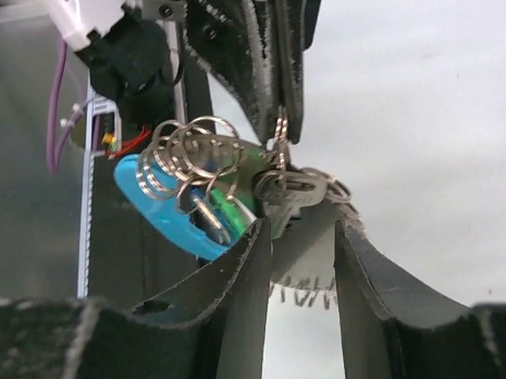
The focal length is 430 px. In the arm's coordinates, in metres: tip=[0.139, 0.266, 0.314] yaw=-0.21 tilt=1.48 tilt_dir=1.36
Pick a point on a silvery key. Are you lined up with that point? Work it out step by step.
Silvery key: at (303, 200)
Spot straight below the gripper: (302, 241)
Error right in the picture ≈ 0.000 m
Error up in the picture ≈ 0.008 m
Picture right, in the arm's axes = (cos(yaw), sin(yaw)) = (cos(-0.21), sin(-0.21)) = (0.978, -0.208)
Picture up, in the arm's axes = (-sin(yaw), cos(yaw)) = (0.208, 0.978)
Move = error right × picture right + error up × picture up = 0.000 × (0.978, -0.208) + 0.008 × (0.208, 0.978) = (0.002, 0.008) m
Goal = tip + move = (0.139, 0.266) + (0.002, 0.008) = (0.141, 0.274) m
Distance to move = √(0.002² + 0.008²) = 0.008 m
Lined up (within 0.02 m)? 0.008 < 0.02, so yes
